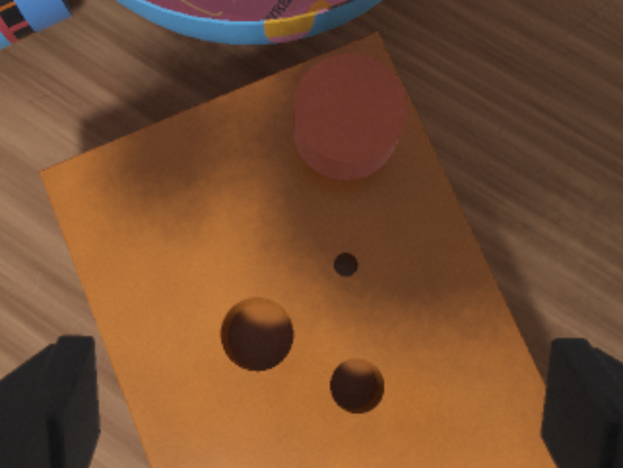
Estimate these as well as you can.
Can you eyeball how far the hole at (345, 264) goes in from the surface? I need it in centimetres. 1.3 cm.
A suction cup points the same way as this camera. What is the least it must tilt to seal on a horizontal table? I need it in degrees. 8 degrees.
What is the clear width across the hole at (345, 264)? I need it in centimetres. 0.8 cm.
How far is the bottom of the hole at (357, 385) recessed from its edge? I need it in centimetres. 2.5 cm.
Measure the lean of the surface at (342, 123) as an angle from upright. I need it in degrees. 90 degrees.
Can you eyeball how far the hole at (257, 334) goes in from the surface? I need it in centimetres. 3.2 cm.
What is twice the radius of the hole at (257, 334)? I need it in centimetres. 2.3 cm.
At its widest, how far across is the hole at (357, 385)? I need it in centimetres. 1.7 cm.
